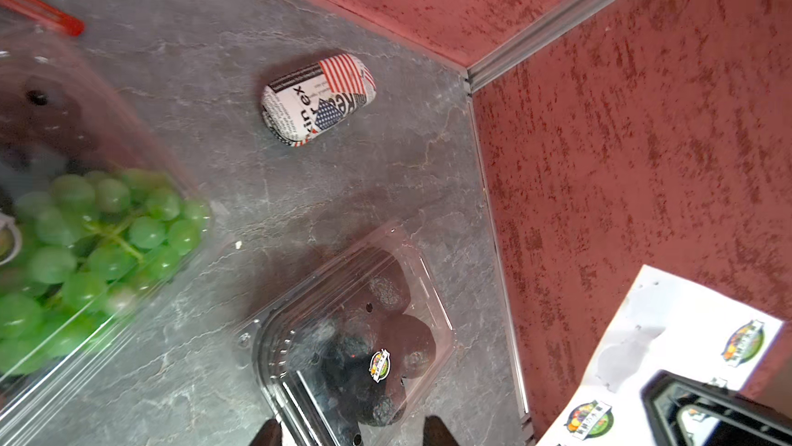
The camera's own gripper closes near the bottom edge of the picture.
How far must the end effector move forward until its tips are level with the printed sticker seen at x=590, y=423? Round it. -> ~0.04 meters
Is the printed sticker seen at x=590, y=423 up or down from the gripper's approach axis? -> Down
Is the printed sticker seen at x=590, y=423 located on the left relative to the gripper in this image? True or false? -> False
